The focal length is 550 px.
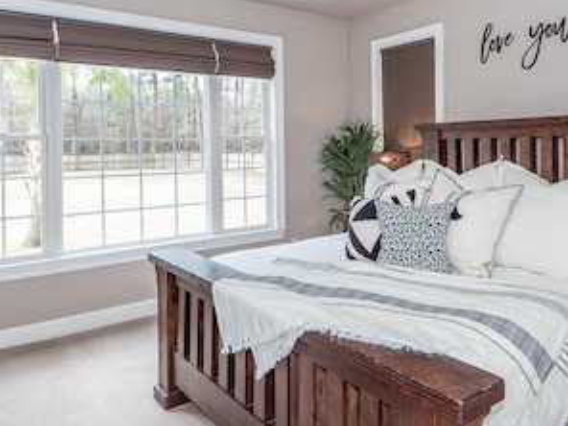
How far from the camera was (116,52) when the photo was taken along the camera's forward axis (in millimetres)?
4096

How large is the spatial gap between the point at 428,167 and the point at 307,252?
0.88 meters

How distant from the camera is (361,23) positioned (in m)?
5.08

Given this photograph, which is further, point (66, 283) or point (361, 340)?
point (66, 283)

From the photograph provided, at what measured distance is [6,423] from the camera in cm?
286

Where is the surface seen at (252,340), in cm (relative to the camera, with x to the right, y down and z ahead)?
(-10, 45, 198)

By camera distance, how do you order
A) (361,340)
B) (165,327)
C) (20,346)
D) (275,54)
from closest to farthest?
1. (361,340)
2. (165,327)
3. (20,346)
4. (275,54)

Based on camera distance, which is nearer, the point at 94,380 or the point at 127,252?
the point at 94,380

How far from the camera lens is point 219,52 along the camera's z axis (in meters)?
4.51

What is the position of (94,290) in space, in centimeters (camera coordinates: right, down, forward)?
(-133, 56, 426)

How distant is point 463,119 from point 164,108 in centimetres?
233

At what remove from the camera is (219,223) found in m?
4.80

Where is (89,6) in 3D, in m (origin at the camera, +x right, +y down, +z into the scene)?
(-1.30, -1.42, 4.05)

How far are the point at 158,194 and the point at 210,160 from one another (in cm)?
51

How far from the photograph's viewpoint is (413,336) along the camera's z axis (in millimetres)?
1558

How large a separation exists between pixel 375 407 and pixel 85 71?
11.6 feet

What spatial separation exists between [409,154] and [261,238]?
4.88ft

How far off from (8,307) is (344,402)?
3.03 m

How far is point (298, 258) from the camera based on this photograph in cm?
277

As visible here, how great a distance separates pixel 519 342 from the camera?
1.53 m

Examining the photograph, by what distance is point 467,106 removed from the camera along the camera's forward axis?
400 centimetres

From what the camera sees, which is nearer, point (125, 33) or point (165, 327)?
point (165, 327)

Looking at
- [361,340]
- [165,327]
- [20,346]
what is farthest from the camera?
[20,346]
